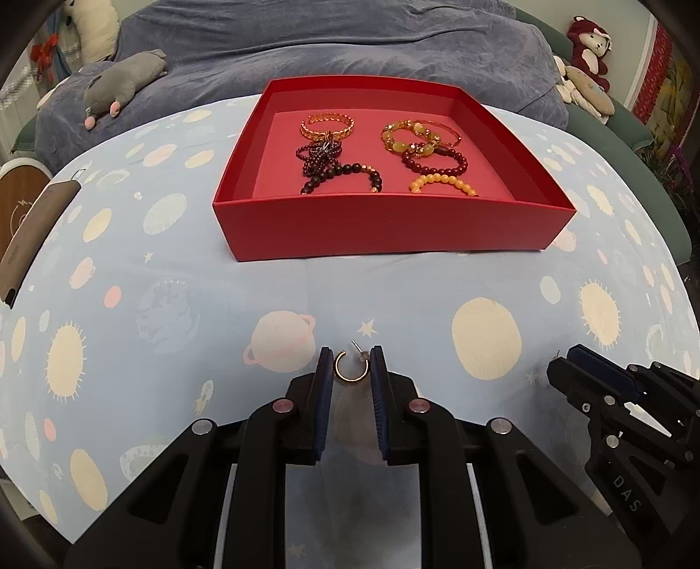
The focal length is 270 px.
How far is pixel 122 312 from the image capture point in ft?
0.46

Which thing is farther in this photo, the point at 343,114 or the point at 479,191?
the point at 343,114

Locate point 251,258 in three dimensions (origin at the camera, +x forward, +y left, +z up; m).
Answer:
(0.159, 0.062, 0.016)

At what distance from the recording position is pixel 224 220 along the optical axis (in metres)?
0.13

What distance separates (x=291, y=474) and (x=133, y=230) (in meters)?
0.23

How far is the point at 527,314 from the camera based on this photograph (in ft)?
0.52

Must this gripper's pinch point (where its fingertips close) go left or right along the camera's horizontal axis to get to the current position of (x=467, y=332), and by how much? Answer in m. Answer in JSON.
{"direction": "right", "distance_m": 0.070}

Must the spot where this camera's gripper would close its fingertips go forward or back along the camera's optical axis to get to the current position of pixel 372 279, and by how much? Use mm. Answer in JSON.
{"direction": "forward", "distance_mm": 31}

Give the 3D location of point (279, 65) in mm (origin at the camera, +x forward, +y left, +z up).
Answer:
(589, 214, 655)

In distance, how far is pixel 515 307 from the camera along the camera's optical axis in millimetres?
159

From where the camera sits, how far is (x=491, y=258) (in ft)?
0.59

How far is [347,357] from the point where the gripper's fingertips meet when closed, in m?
0.007

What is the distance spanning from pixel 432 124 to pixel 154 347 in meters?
0.35

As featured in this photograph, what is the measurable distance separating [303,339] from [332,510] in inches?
3.62

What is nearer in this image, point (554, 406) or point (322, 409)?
point (322, 409)

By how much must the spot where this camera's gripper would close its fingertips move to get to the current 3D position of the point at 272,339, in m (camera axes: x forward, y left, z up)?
(0.008, 0.042, 0.005)

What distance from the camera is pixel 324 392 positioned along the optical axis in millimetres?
90

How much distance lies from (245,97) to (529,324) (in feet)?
1.51

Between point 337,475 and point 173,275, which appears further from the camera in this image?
point 173,275

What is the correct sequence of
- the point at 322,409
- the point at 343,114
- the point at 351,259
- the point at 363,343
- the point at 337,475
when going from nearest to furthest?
1. the point at 322,409
2. the point at 337,475
3. the point at 363,343
4. the point at 351,259
5. the point at 343,114

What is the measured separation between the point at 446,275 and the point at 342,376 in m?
0.09

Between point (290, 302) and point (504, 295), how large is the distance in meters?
0.14

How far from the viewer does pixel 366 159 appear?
0.745 ft

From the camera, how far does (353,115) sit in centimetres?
27.7

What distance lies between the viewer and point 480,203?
13.4cm

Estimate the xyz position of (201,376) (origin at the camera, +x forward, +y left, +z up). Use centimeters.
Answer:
(12.6, 8.2, -5.1)

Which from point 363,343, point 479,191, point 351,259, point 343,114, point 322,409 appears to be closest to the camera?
point 322,409
